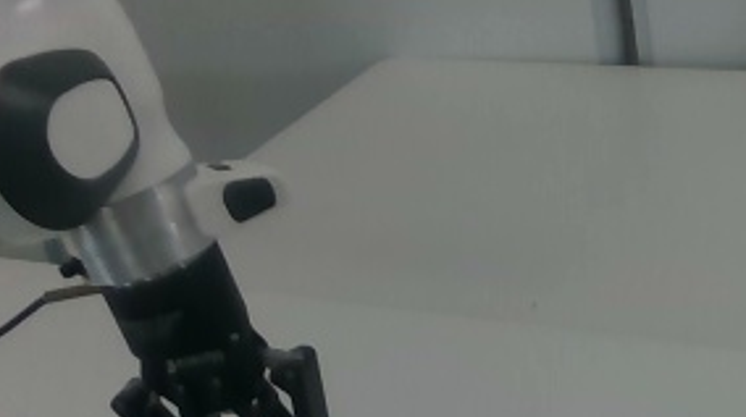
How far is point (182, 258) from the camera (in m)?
0.943
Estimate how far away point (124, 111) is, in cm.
86.5
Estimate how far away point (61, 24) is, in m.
0.856
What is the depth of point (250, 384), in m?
0.988
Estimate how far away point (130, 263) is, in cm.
92.0
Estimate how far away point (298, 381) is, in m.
0.978
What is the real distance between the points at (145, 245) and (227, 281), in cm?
6.4
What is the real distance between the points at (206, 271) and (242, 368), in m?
0.067
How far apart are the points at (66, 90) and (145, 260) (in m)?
0.127
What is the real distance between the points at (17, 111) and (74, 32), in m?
0.083
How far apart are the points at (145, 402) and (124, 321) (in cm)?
7.8
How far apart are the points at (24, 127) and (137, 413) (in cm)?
25.6
